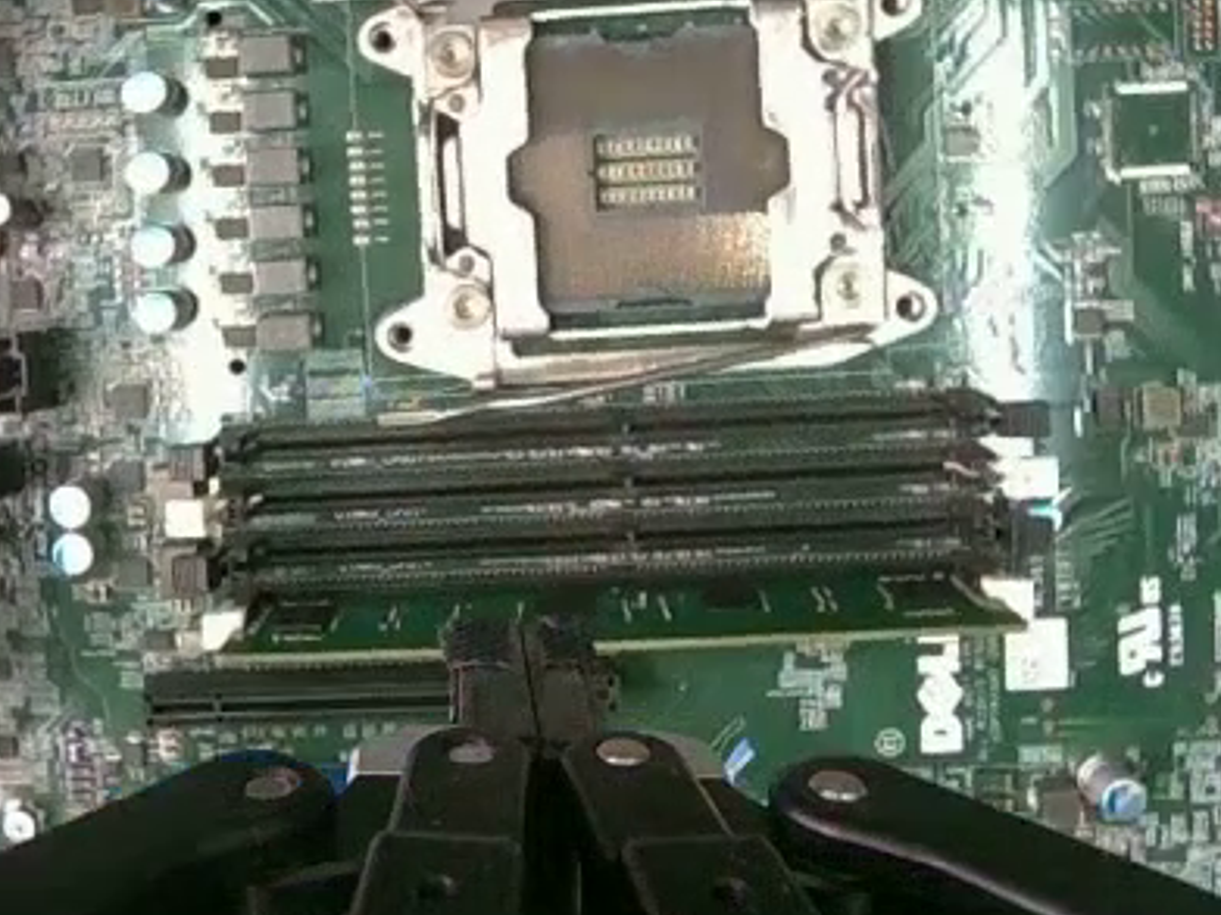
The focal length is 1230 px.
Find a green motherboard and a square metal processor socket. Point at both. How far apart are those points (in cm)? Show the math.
Green motherboard: pixel (1200, 291), depth ≈ 22.5 cm
Square metal processor socket: pixel (654, 154), depth ≈ 23.1 cm
Difference in the image plane ≈ 10.4 cm
Depth difference = 23.1 - 22.5 = 0.6 cm
Total distance = √(difference in the image plane² + depth difference²) = √(10.4² + 0.6²) = 10.4 cm
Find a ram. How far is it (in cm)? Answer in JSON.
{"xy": [619, 607], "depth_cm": 23.0}
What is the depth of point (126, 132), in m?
0.239
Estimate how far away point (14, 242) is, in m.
0.242
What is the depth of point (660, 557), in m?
0.233
